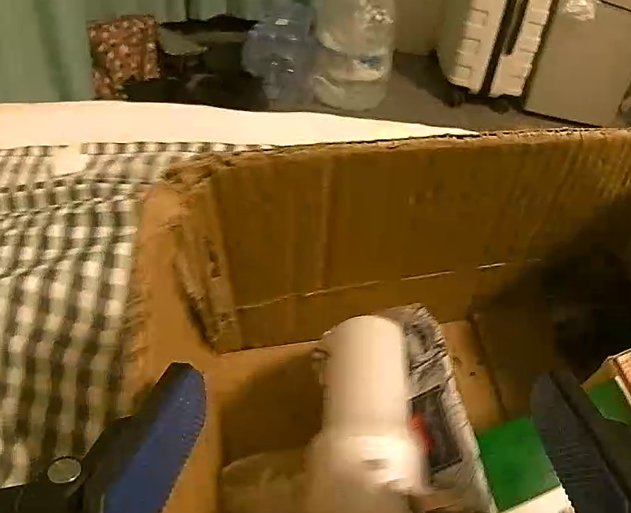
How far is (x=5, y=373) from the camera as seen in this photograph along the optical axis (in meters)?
0.237

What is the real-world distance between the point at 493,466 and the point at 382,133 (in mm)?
302

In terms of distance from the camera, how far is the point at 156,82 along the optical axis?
148.3 cm

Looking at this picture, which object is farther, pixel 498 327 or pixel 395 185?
pixel 498 327

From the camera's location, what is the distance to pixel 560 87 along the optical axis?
58.46 inches

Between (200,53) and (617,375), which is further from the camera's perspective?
(200,53)

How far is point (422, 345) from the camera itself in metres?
0.192

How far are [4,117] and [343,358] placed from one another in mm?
407

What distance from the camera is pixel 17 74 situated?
93.0 cm

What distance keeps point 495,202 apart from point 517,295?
3.72 inches

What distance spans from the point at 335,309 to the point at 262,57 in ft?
4.693

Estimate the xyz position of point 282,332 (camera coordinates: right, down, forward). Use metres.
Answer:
(-0.018, 0.041, 0.263)

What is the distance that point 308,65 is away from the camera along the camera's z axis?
4.863ft

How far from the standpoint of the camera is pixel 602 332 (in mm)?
255

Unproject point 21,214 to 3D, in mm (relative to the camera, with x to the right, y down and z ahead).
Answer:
(-219, -29, 317)

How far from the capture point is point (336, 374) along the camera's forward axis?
193 mm

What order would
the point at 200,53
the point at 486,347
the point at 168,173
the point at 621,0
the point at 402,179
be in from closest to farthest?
the point at 168,173 → the point at 402,179 → the point at 486,347 → the point at 621,0 → the point at 200,53

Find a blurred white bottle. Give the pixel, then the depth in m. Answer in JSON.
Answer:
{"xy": [367, 411], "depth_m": 0.172}

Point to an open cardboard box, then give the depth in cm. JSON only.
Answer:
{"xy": [427, 220], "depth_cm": 21.5}
